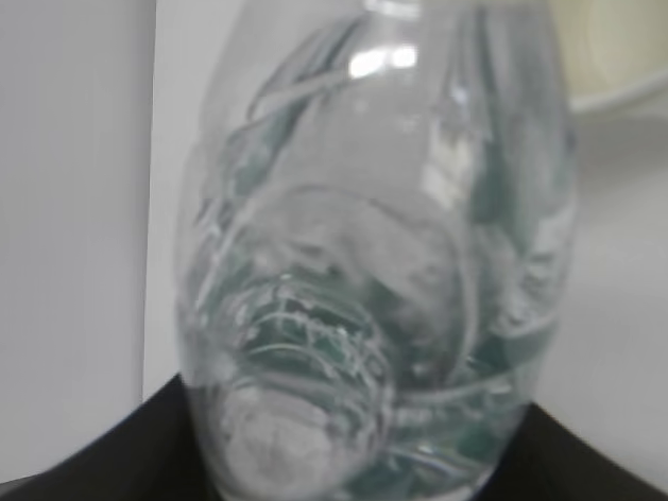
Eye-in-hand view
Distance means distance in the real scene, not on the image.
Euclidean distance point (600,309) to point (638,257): 23 mm.
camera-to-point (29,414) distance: 350 mm.
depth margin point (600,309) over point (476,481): 92 mm.
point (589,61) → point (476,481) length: 172 mm.
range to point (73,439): 365 mm.
